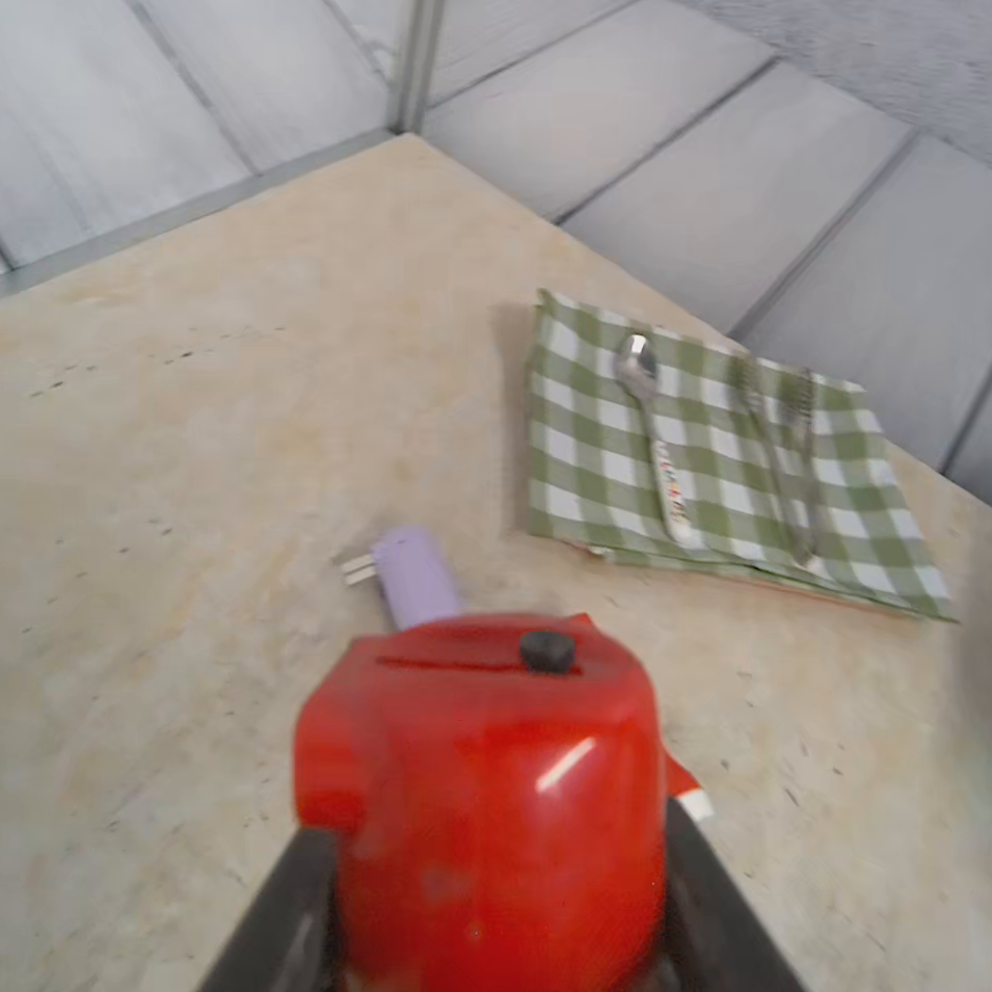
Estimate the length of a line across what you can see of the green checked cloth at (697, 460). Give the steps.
True size ≈ 31.2 cm
Edge pixels: (529, 410), (919, 527)
Size in the image = √((919 − 529)² + (527 − 410)²) = 407 px
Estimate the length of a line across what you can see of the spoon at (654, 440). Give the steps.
True size ≈ 16.3 cm
Edge pixels: (628, 337), (681, 545)
Size in the image = √((681 − 628)² + (545 − 337)²) = 215 px
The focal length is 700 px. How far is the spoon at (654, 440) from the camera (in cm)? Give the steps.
Distance = focal length × true size ÷ size in the image = 700 × 16.3 ÷ 215 = 53.1 cm
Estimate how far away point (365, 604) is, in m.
0.384
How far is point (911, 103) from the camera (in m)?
0.548
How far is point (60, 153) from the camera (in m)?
0.464
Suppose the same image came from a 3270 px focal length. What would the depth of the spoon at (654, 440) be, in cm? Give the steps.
Distance = focal length × true size ÷ size in the image = 3270 × 16.3 ÷ 215 = 247.9 cm
